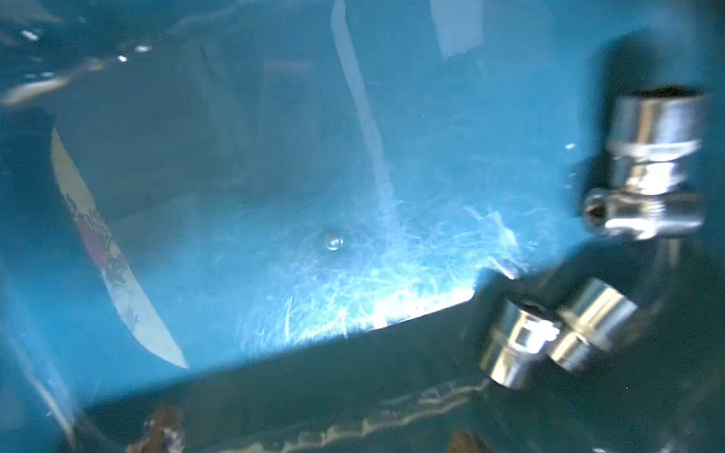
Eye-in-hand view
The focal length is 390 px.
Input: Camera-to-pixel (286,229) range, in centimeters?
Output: 12.3
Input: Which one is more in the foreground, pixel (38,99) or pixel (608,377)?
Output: pixel (38,99)
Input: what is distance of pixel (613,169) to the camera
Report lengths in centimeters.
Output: 13.6
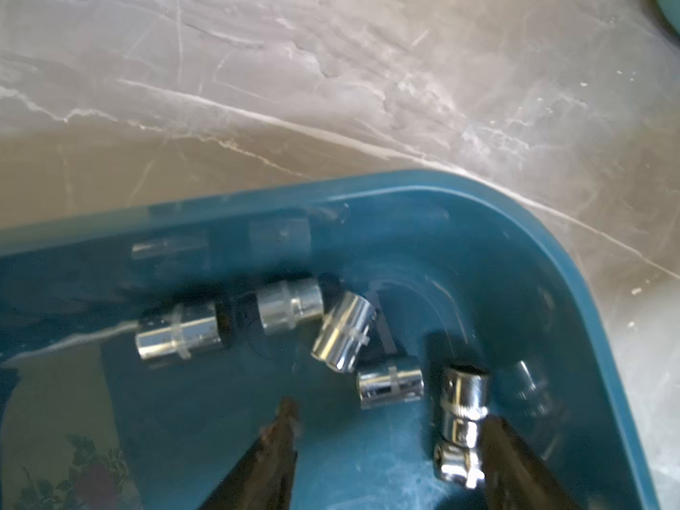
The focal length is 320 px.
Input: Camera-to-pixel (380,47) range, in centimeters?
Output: 15.6
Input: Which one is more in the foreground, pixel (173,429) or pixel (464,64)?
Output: pixel (173,429)
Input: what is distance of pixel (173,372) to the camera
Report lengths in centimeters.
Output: 13.0
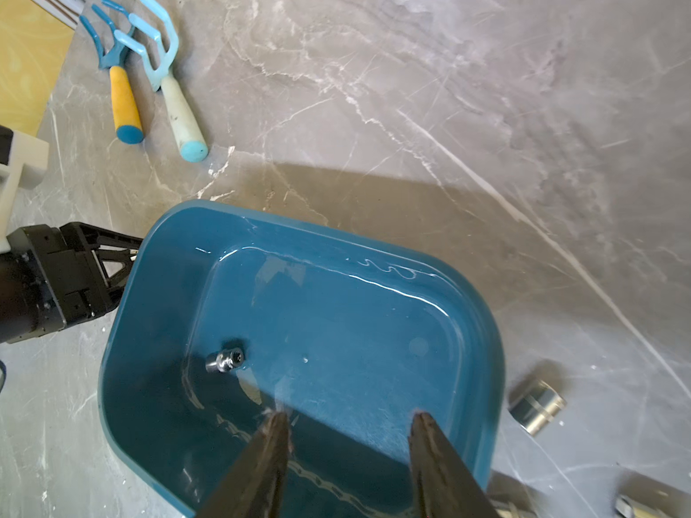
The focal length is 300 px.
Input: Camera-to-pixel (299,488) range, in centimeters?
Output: 20.0
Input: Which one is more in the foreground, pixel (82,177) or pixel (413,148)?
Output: pixel (413,148)
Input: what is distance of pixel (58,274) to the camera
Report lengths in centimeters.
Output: 17.4
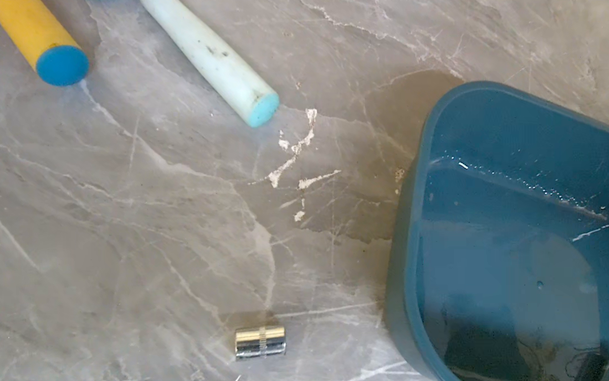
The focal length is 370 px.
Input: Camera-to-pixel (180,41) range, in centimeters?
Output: 24.7
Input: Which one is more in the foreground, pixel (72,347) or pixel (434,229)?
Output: pixel (72,347)
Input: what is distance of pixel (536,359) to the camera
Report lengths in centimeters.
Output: 20.7
